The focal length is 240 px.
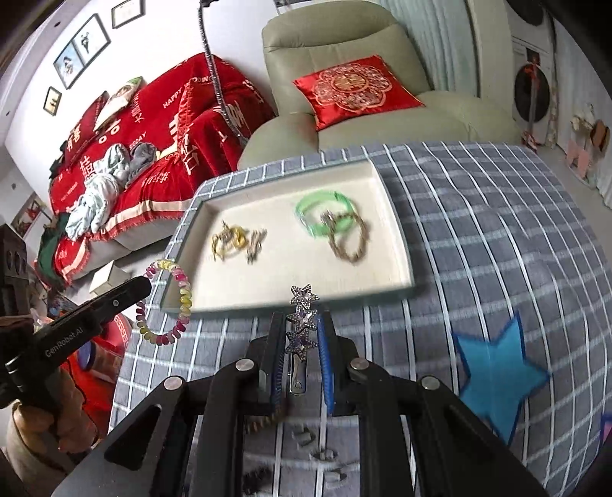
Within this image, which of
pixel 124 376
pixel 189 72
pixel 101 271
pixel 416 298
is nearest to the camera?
pixel 416 298

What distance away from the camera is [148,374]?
24.6 cm

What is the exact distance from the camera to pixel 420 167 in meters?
0.318

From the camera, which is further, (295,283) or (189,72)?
(189,72)

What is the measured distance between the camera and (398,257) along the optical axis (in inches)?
9.23

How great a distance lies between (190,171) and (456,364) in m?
0.956

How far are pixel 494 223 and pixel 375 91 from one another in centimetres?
72.5

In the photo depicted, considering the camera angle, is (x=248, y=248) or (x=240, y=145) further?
(x=240, y=145)

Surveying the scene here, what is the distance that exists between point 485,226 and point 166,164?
4.179 feet

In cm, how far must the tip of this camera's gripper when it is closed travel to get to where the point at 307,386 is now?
10.0

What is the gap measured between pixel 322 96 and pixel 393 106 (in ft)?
0.886

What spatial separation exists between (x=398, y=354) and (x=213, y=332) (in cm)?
20.3

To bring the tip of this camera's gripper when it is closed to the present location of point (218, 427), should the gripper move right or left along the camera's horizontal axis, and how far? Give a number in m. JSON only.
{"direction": "left", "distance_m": 0.021}

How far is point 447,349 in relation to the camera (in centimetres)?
17.1

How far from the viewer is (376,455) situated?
0.123ft

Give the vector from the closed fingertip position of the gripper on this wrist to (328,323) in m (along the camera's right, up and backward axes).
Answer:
(0.012, 0.008, 0.024)

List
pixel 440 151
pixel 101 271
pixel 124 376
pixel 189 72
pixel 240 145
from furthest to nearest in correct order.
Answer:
pixel 101 271, pixel 189 72, pixel 240 145, pixel 440 151, pixel 124 376

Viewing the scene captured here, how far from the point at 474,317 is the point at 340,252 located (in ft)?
0.532

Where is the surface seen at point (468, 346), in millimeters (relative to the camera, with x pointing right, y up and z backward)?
(154, -78, -164)

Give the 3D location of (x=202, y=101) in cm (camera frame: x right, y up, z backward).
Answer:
(-44.4, 73.1, -82.7)

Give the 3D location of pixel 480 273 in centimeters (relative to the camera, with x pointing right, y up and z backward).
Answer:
(19.4, -1.3, -19.7)

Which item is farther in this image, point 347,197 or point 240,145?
point 240,145

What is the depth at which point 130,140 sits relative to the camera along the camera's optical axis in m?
1.185

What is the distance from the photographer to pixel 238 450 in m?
0.041

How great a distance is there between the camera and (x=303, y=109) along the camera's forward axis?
919 mm

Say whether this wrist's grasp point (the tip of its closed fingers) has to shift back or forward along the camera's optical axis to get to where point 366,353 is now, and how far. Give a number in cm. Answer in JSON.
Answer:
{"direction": "forward", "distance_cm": 6.5}

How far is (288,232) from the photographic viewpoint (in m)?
0.310
